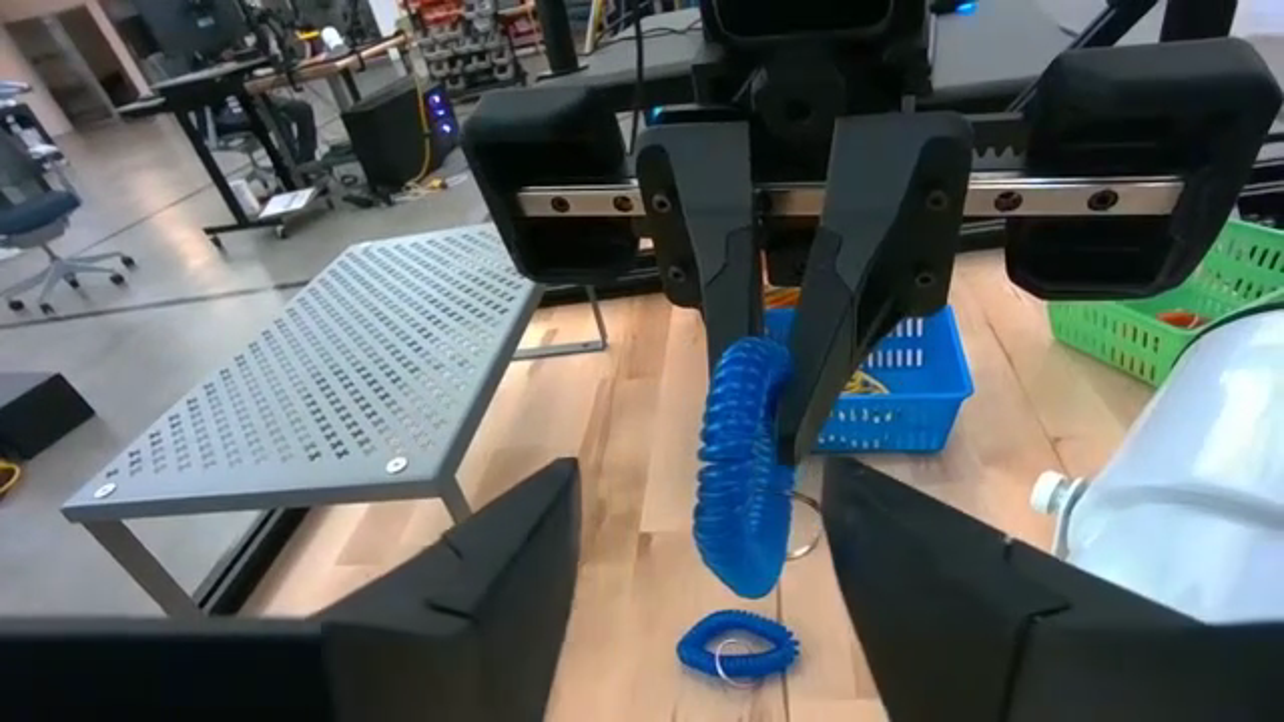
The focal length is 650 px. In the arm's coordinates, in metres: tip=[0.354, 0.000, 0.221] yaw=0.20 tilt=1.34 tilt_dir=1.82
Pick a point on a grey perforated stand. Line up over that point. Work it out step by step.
Grey perforated stand: pixel (332, 420)
Where the gripper would land: (718, 527)
Gap right in the picture ≈ -0.206 m
Gap up in the picture ≈ 0.195 m
Picture right, in the arm's axes = (cos(yaw), sin(yaw)) = (cos(0.20), sin(0.20)) = (0.980, 0.199)
Picture up, in the arm's axes = (-sin(yaw), cos(yaw)) = (-0.199, 0.980)
Move = gap right · picture right + gap up · picture up = -0.206 · (0.980, 0.199) + 0.195 · (-0.199, 0.980) = (-0.241, 0.150) m
Goal = tip + move = (0.354, 0.000) + (-0.241, 0.150) = (0.113, 0.150) m
Length of the move = √((-0.241)² + 0.150²) = 0.284 m
Lined up before the move (within 0.02 m)? 0.284 ≥ 0.02, so no
